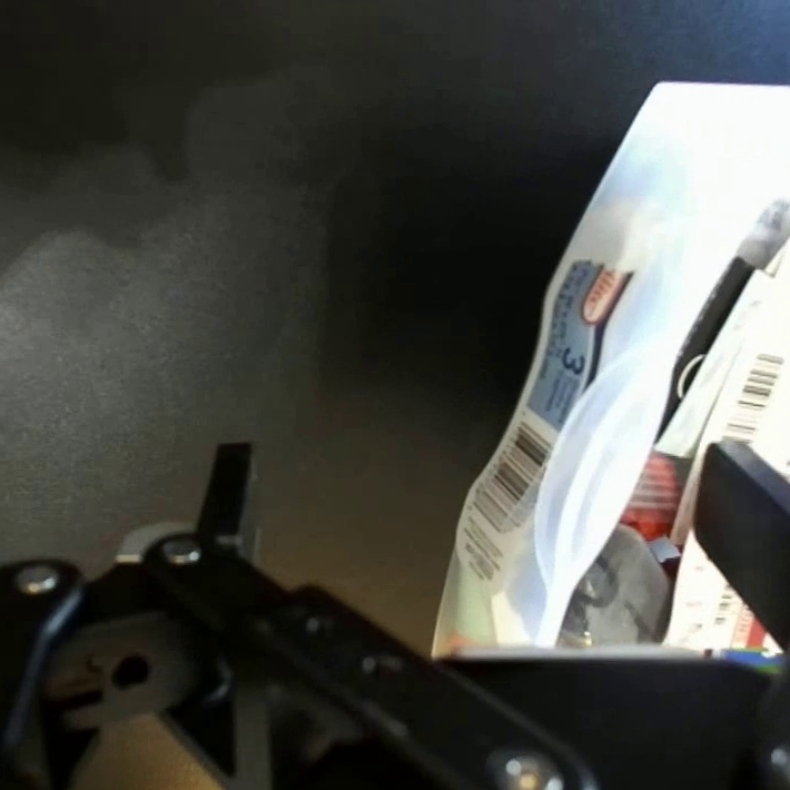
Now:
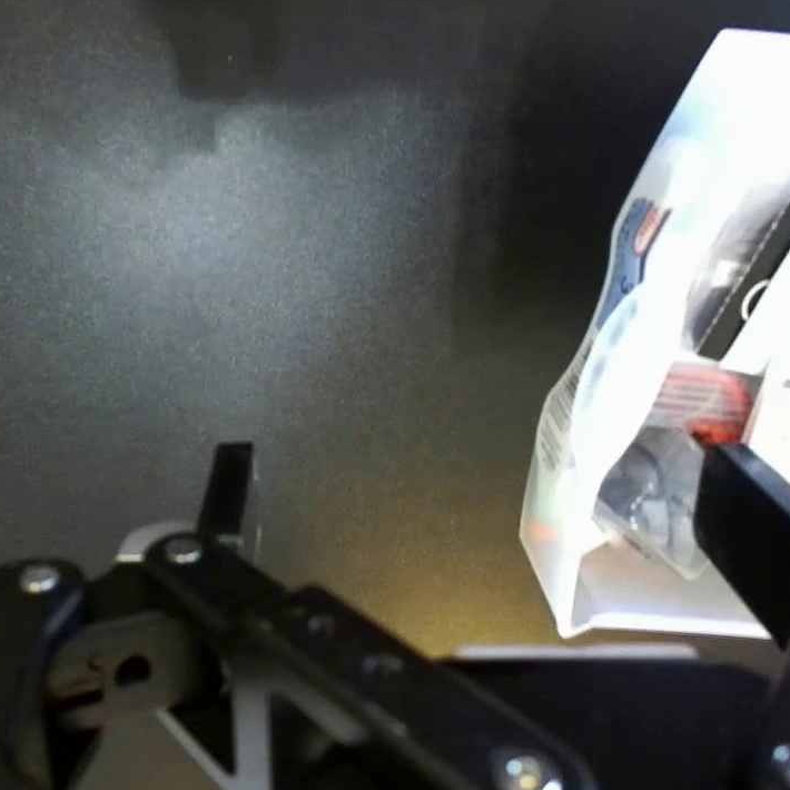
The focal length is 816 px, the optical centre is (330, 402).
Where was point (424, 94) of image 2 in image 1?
[214, 175]
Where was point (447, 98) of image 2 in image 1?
[241, 179]
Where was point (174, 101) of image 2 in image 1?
out of view
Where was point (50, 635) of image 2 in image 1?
on the gripper
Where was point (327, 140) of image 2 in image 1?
[104, 230]
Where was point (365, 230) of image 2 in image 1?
[159, 330]
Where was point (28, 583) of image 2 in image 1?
on the gripper
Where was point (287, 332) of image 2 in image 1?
[74, 455]
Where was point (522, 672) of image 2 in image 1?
on the gripper
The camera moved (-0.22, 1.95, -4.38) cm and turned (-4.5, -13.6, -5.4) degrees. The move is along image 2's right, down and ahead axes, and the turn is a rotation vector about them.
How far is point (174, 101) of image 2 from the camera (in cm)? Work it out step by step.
Match in image 1: out of view, so can't triangulate
Depth by eye ≈ 29.4 cm
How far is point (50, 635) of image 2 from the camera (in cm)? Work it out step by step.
Match in image 1: it moves with the camera, so can't triangulate
Depth by eye ≈ 9.7 cm
